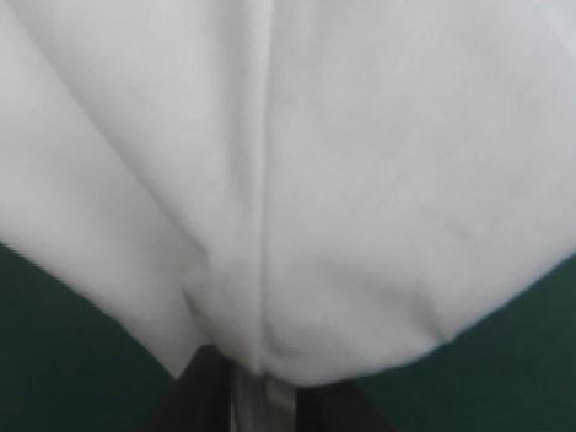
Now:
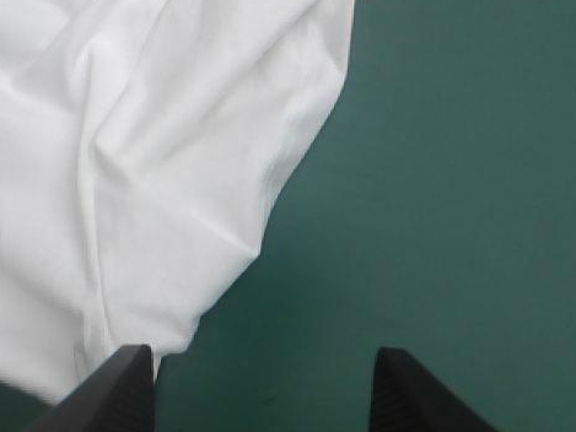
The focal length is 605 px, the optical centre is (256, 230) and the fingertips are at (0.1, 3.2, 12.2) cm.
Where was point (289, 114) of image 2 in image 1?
out of view
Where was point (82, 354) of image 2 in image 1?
[198, 317]
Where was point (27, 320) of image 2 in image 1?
[106, 190]
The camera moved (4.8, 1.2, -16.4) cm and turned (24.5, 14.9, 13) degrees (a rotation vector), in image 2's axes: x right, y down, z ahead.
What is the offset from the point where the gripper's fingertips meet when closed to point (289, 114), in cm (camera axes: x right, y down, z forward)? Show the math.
Match in image 1: out of view, so can't triangulate
Depth ~ 28.3 cm
Right of the camera = (x - centre x) * depth / focal length = (289 - 256) * 28.3 / 605 = 1.5 cm
Down from the camera = (y - centre y) * depth / focal length = (114 - 230) * 28.3 / 605 = -5.4 cm
Offset = (right, down, depth) - fingertips = (1.5, -5.4, 28.3) - (0.1, 3.2, 12.2) = (1.4, -8.6, 16.1) cm
Between the fingers? no
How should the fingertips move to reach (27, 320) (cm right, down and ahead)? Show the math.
Match in image 1: (106, 190)
Lens distortion: small
With the camera's turn undone = (106, 190) rotated by (-24.5, -14.9, -13) degrees = (-73, 534)
Disparity in y = 534 - 320 = 214 px
Pixels from centre = 534 - 230 = 304 px
Depth = (focal length * move down - pixels from centre * move ahead) / disparity = (605 * 1.2 - 304 * (-16.4)) / 214 = (726 - (-4985.6)) / 214 = 5711.6 / 214 = 26.7 cm
Right of the camera = (x - centre x) * depth / focal length = (27 - 256) * 26.7 / 605 = -10.1 cm
Down from the camera = (y - centre y) * depth / focal length = (320 - 230) * 26.7 / 605 = 4.0 cm
Offset = (right, down, depth) - fingertips = (-10.1, 4.0, 26.7) - (0.1, 3.2, 12.2) = (-10.2, 0.8, 14.5) cm
Between the fingers? no
